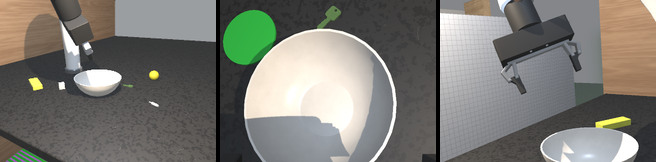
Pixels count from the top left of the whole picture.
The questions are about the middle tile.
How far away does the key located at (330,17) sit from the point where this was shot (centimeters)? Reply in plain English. The estimated depth of the key located at (330,17) from the camera is 38cm.
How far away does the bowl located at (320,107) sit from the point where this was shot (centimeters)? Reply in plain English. The estimated depth of the bowl located at (320,107) from the camera is 35cm.
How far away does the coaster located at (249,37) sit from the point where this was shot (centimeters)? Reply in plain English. The estimated depth of the coaster located at (249,37) from the camera is 40cm.
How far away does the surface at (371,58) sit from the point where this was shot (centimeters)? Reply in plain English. The estimated depth of the surface at (371,58) from the camera is 30cm.
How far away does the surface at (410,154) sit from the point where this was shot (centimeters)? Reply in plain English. The estimated depth of the surface at (410,154) from the camera is 31cm.
